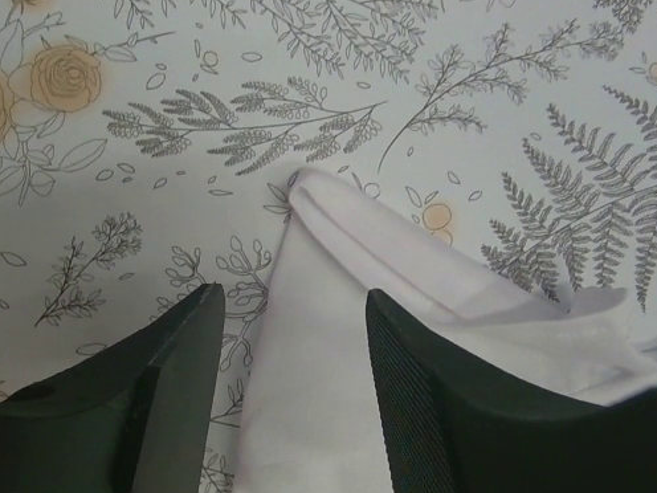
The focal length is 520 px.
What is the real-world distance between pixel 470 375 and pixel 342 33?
0.168 m

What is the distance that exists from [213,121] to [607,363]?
0.639 ft

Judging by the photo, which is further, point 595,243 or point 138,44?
point 595,243

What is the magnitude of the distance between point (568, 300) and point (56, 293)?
0.706ft

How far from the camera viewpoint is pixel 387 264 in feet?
0.719

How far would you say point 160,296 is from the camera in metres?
0.202

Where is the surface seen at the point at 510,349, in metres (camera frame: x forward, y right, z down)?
(0.225, 0.077, 0.043)

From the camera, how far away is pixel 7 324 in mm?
191

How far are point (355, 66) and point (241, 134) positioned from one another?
2.18 inches

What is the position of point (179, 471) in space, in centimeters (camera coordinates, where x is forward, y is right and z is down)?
(9.8, -2.9, 4.3)

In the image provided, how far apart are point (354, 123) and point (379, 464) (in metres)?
0.142

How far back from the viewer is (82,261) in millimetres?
195

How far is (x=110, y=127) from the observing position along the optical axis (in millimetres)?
196

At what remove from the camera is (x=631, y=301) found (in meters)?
0.242

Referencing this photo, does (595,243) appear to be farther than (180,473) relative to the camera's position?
Yes

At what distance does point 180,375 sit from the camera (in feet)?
0.321

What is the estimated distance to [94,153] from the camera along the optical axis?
0.641 ft

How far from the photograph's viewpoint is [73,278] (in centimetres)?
19.5

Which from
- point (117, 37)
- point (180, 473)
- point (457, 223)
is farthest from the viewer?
point (457, 223)

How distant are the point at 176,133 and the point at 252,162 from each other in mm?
32

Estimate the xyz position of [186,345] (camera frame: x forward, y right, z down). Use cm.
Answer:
(10.3, -2.8, 2.0)

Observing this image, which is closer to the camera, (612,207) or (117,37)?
(117,37)

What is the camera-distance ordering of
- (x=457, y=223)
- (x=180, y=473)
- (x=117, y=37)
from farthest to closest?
1. (x=457, y=223)
2. (x=117, y=37)
3. (x=180, y=473)
